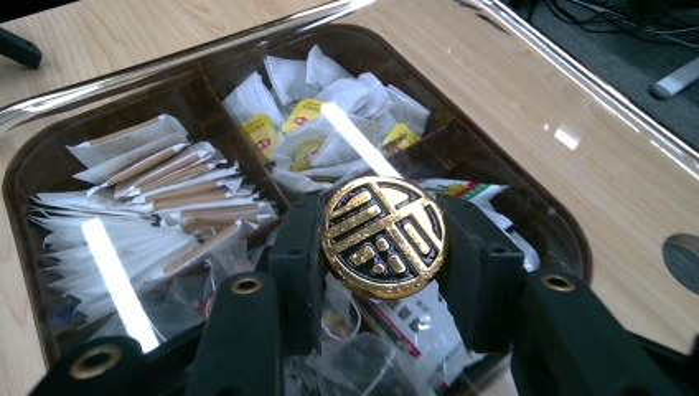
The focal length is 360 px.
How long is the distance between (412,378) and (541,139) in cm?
24.0

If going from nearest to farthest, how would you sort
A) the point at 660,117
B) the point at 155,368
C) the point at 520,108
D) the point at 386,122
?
the point at 155,368
the point at 386,122
the point at 520,108
the point at 660,117

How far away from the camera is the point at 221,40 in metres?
0.356

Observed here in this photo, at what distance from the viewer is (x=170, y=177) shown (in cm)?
23.0

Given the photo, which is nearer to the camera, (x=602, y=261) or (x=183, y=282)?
(x=183, y=282)

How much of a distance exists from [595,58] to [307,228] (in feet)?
5.561

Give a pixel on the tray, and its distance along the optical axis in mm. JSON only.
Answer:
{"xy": [20, 170], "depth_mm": 200}

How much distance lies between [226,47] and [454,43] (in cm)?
23.0

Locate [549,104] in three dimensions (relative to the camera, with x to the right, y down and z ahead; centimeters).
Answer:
(18.6, -8.6, 33.1)

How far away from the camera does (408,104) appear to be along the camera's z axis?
258 millimetres

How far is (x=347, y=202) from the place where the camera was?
3.79 inches

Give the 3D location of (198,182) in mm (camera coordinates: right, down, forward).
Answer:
(-96, -10, 228)

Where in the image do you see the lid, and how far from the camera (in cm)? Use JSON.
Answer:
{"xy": [528, 124], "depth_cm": 31.7}

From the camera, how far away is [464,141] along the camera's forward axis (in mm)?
240

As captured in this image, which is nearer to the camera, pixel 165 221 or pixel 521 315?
pixel 521 315

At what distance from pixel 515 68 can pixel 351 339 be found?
0.313 m

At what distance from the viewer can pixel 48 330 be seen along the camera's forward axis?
6.31 inches

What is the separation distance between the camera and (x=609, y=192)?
0.934 ft

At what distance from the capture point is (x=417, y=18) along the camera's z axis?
38.7 centimetres
